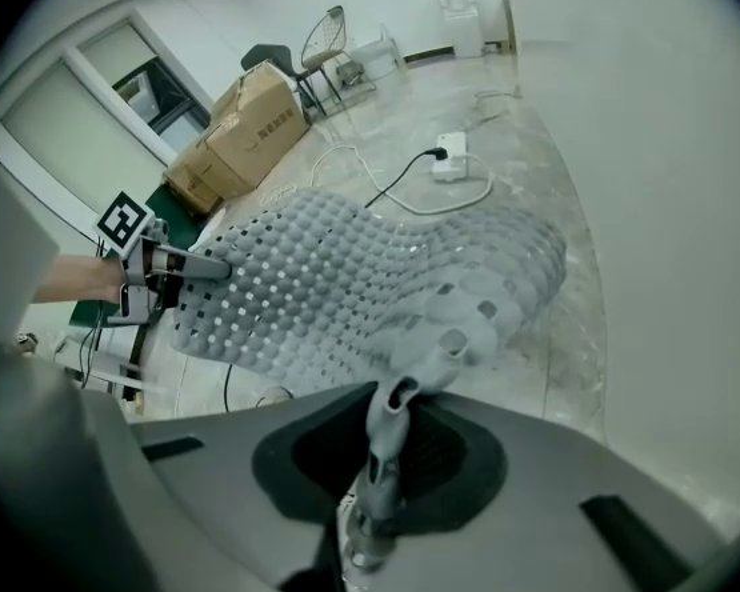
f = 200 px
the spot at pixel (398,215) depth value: 49.1 cm
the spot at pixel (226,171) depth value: 100.2 cm
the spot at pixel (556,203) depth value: 31.0 cm
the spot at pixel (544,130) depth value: 38.5 cm
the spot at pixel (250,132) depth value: 95.2 cm
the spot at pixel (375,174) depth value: 61.2 cm
